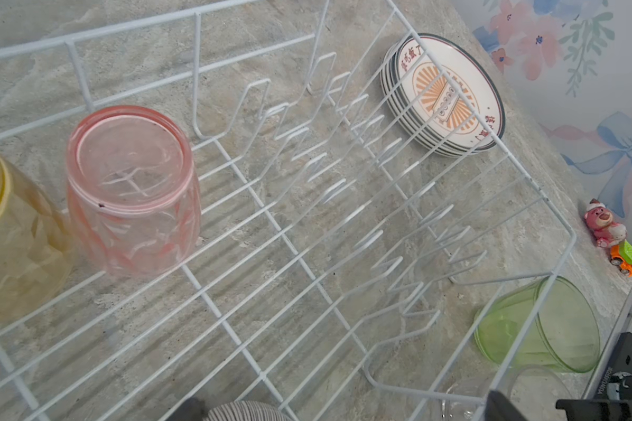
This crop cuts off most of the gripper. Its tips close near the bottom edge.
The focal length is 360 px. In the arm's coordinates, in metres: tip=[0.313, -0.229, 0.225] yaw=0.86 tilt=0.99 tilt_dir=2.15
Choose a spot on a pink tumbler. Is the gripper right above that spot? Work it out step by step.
Pink tumbler: at (131, 176)
Spot straight below the gripper: (240, 410)
Gap right in the picture ≈ -0.078 m
Gap up in the picture ≈ 0.109 m
Picture right, in the arm's axes = (cos(yaw), sin(yaw)) = (cos(0.86), sin(0.86)) = (0.652, 0.758)
Picture up, in the arm's axes = (-sin(yaw), cos(yaw)) = (-0.758, 0.652)
Move = gap right * picture right + gap up * picture up = -0.078 * (0.652, 0.758) + 0.109 * (-0.758, 0.652) = (-0.133, 0.012) m
Goal = tip + move = (0.313, -0.229) + (-0.133, 0.012) = (0.180, -0.217) m
Length of the move = sqrt((-0.133)^2 + 0.012^2) = 0.134 m
Lined up (within 0.02 m)? 0.134 >= 0.02, so no
